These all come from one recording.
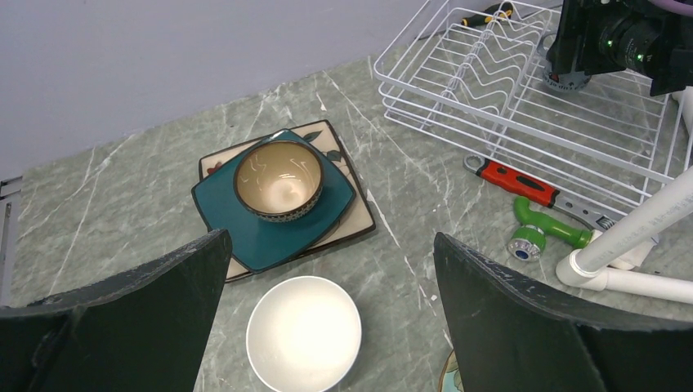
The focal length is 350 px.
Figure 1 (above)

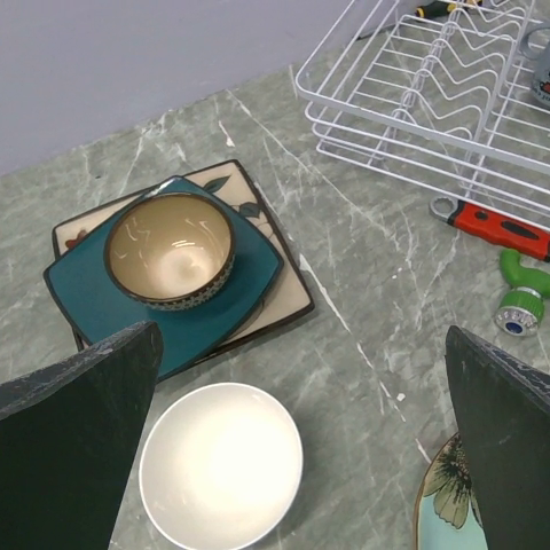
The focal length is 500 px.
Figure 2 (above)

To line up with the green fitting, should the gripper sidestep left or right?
Right.
